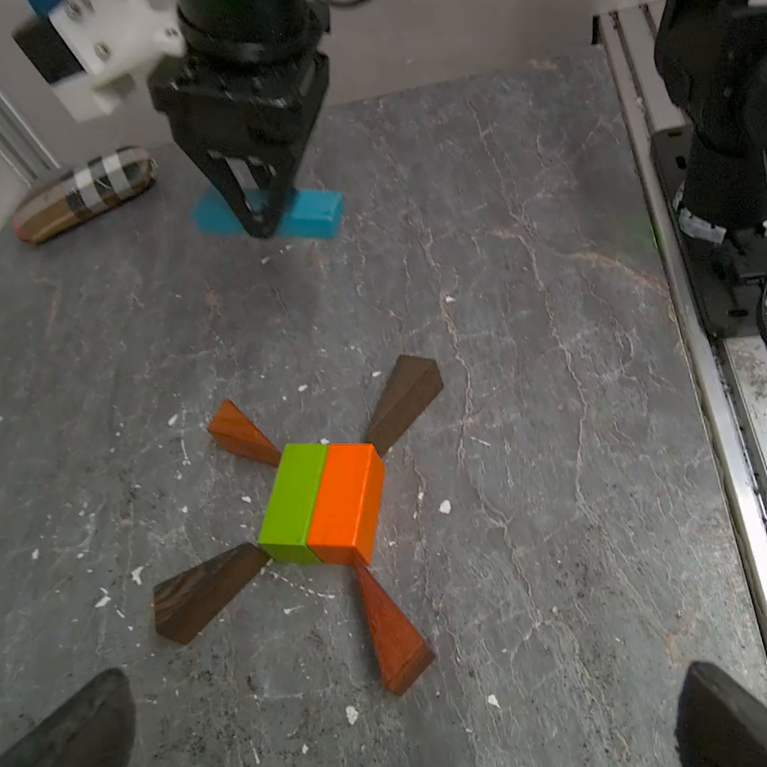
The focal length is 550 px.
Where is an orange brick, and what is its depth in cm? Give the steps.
Pixel: (343, 527)
Edge pixels: (317, 498), (379, 508)
Size in pixels = sqrt((379 - 317)**2 + (508 - 498)**2) = 63 px
True size ~ 3.6 cm
Depth = focal length * true size / size in pixels = 550 * 3.6 / 63 = 31.4 cm
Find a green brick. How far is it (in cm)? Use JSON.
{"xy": [284, 533], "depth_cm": 30.8}
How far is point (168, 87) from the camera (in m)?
0.24
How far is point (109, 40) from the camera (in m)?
0.27
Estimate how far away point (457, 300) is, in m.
0.41
